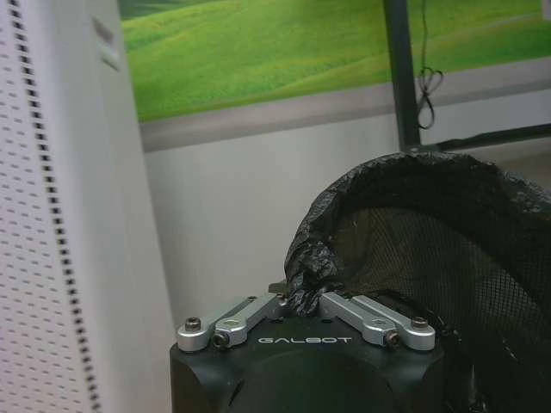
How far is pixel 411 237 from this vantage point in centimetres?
25.9

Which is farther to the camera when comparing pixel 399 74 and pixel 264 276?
pixel 264 276

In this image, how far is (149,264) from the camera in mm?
654

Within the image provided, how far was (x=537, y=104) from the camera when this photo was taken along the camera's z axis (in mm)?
906

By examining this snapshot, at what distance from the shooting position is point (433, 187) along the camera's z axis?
0.246 m

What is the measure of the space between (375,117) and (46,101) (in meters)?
0.756

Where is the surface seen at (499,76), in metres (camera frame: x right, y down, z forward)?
(0.598, -0.366, 0.900)

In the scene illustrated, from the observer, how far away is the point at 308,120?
92.8 centimetres

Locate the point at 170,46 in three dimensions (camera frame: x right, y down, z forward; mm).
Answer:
(-290, -451, 918)

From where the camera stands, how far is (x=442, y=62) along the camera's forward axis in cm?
90.2

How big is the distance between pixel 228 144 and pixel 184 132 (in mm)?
127

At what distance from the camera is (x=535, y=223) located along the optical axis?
21.8 cm

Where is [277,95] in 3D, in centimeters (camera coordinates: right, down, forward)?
(0.3, -31.7, 92.3)

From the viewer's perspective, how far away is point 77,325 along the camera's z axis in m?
0.455

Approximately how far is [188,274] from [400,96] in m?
0.732

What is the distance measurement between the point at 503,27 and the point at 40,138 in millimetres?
1084

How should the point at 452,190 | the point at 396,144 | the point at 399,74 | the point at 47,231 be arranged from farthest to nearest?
the point at 396,144 → the point at 399,74 → the point at 47,231 → the point at 452,190

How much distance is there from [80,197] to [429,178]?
436mm

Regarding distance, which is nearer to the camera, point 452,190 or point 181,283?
point 452,190

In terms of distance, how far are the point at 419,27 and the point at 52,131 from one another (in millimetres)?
900

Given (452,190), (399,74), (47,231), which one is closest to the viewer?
(452,190)

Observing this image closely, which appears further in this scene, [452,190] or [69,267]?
[69,267]

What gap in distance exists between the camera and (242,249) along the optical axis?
973mm
